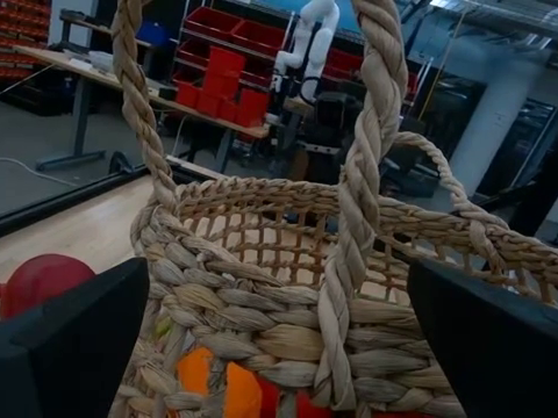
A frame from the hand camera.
The spot at pixel (140, 316) is how far from the spot at pixel (22, 182), in m? Just the number. 2.93
Estimate how far from the lens the spot at pixel (13, 215) is. Use m. Just the number. 0.46
Depth reading at the spot at pixel (241, 112), in m? Just the number. 2.33
By what amount is the spot at pixel (22, 182) deeper than the spot at pixel (56, 310), in m? Just the number. 2.38
Estimate depth: the spot at pixel (140, 316). Use m. Just the number. 0.10
depth from camera for the spot at pixel (26, 38)
Use m. Just the number. 4.26
depth of the spot at pixel (111, 139)
Use m. Just the number. 3.83
